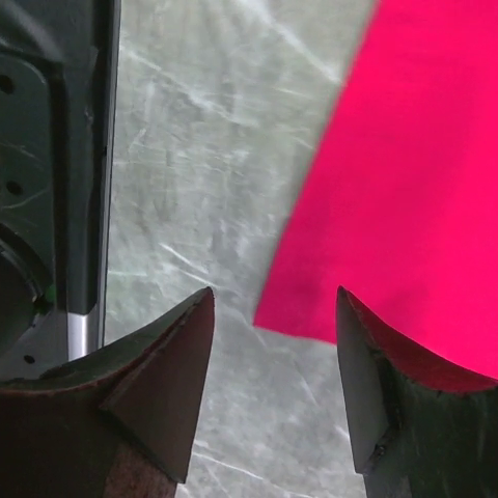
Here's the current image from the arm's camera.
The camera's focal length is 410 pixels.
* **fingertip plane to the crimson cloth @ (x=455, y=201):** 1.3in
* **the crimson cloth lateral offset from jaws:** 2.8in to the right
